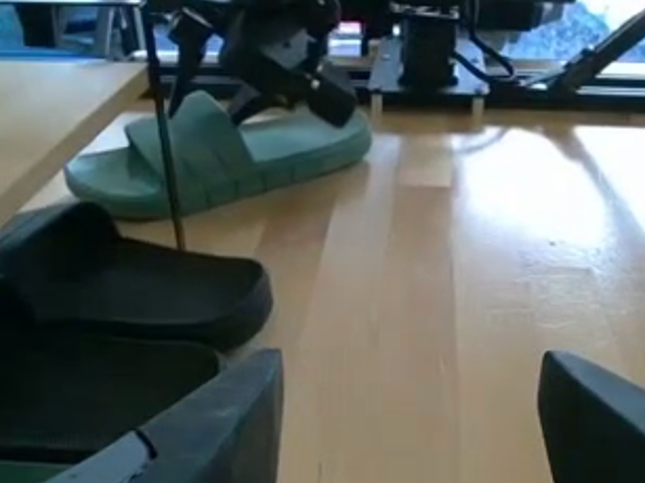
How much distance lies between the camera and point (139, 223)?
53.8 centimetres

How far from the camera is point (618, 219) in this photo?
1.717ft

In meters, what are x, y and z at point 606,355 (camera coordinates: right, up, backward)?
(0.165, -0.067, -0.386)

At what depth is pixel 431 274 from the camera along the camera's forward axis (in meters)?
0.464

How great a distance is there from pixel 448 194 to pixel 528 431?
0.265 metres

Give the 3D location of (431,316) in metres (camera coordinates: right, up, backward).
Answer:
(0.069, -0.047, -0.424)

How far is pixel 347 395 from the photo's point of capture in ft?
1.205

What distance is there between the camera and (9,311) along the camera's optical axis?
376mm

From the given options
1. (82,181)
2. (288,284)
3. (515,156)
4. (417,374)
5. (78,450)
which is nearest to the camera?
(78,450)

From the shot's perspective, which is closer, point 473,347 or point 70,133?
point 70,133

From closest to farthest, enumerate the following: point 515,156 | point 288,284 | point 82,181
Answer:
point 288,284
point 82,181
point 515,156

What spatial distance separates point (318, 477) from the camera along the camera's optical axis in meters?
0.320

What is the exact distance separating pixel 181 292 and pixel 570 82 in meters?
0.513

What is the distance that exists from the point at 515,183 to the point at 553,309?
7.09 inches

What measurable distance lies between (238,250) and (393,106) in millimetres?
319

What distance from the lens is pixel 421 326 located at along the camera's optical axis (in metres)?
0.416

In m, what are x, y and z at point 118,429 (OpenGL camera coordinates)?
(-0.093, -0.086, -0.312)

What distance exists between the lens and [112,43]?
8.569ft

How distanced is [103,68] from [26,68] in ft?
0.140

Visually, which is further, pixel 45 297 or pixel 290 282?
pixel 290 282

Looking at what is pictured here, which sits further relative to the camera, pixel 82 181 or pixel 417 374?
pixel 82 181

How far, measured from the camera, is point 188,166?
53.1 centimetres

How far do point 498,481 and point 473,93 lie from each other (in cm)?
49.1
